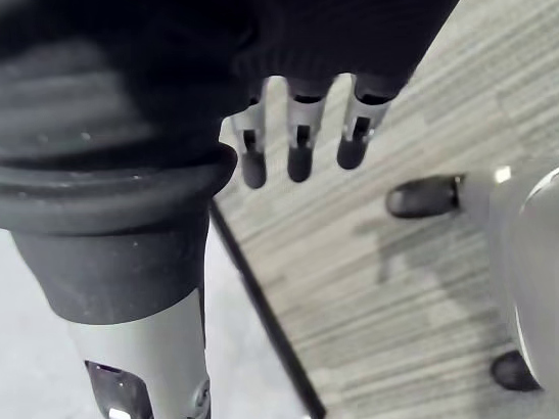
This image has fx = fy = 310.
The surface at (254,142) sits 15.1 cm from the camera.
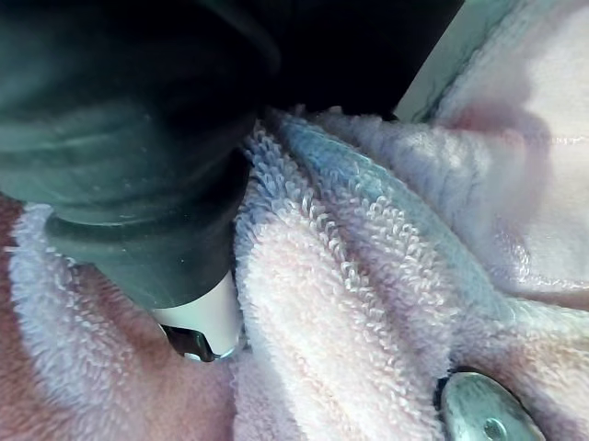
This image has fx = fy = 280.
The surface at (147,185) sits 6.1 cm from the camera.
